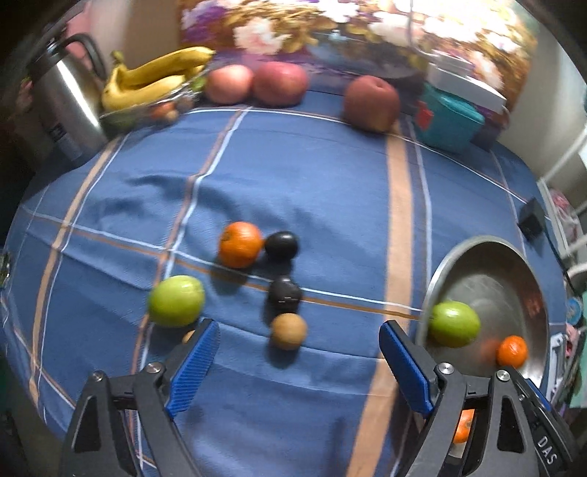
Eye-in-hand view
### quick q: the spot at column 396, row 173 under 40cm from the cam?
Yep.

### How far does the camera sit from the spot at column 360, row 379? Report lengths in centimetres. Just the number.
15.7

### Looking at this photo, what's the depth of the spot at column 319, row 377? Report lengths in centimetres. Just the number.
15.7

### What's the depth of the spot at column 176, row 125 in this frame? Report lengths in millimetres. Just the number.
256

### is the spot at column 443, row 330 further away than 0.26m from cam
Nope.

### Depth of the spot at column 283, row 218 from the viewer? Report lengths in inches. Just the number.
7.9

